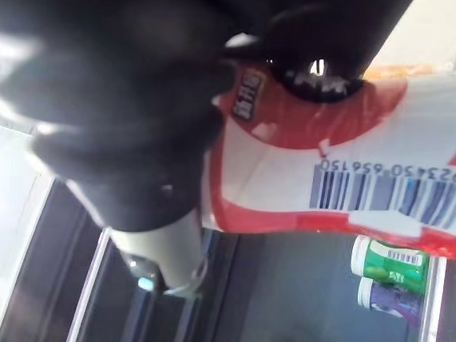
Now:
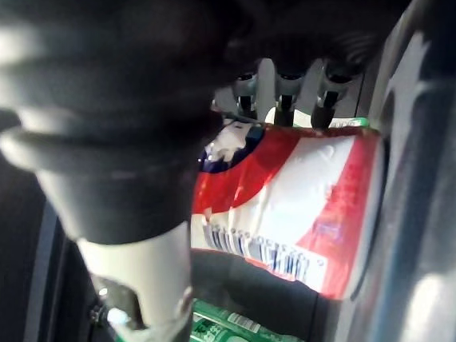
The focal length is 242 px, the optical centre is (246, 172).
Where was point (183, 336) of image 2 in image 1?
on the gripper
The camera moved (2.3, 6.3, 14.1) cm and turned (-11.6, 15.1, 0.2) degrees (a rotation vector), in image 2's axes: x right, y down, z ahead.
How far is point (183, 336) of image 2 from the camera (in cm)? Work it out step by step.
Same point in image 1: it moves with the camera, so can't triangulate
Depth ~ 8.3 cm
